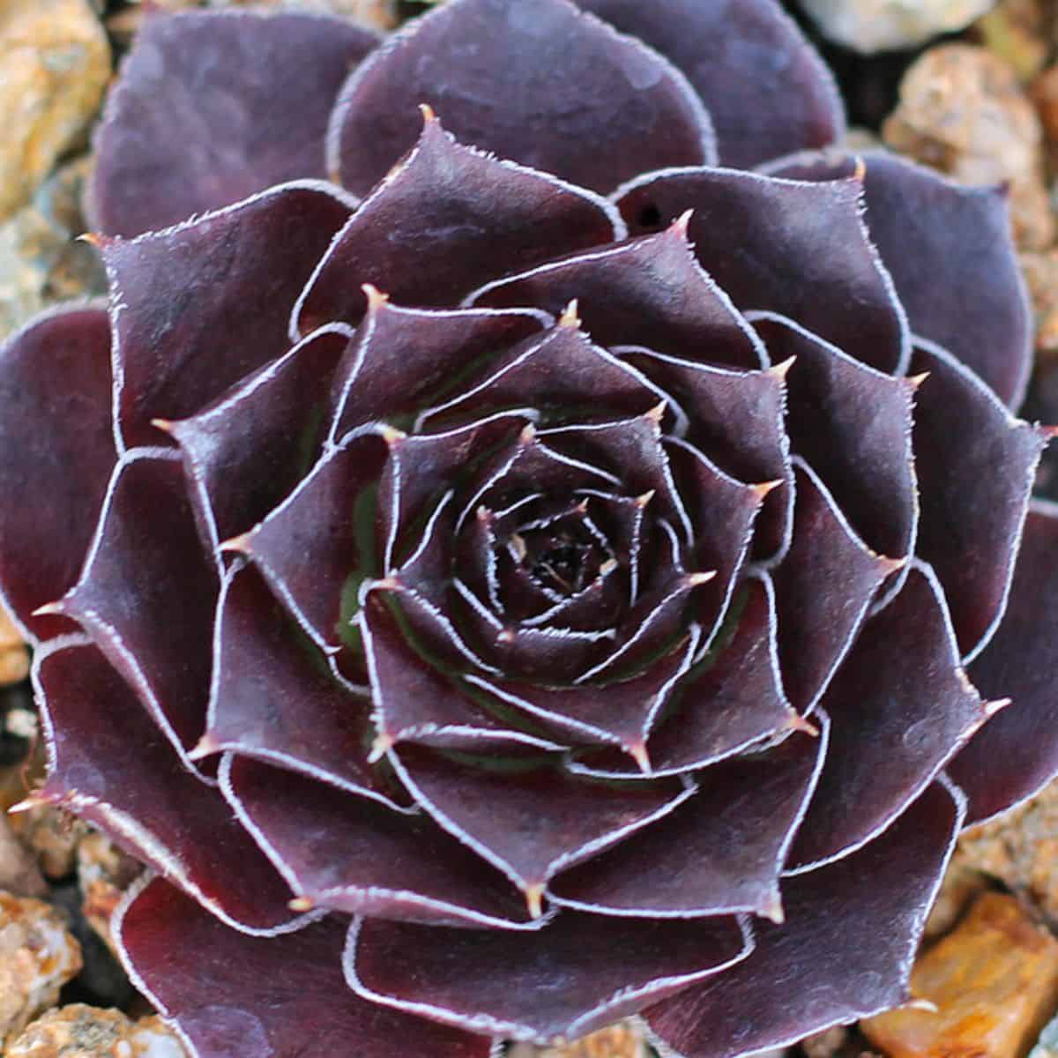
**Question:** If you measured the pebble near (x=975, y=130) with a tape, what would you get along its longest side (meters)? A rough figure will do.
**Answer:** 0.02

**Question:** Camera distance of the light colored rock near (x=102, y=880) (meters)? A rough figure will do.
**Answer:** 0.16

